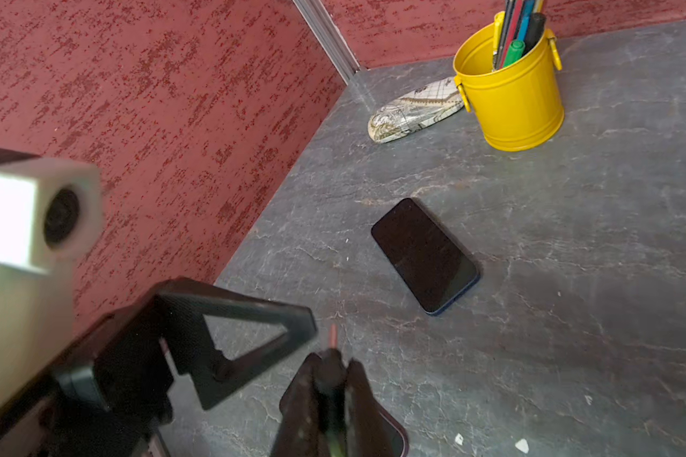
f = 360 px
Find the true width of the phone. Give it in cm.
6.9 cm.
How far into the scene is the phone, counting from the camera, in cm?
39.6 cm.
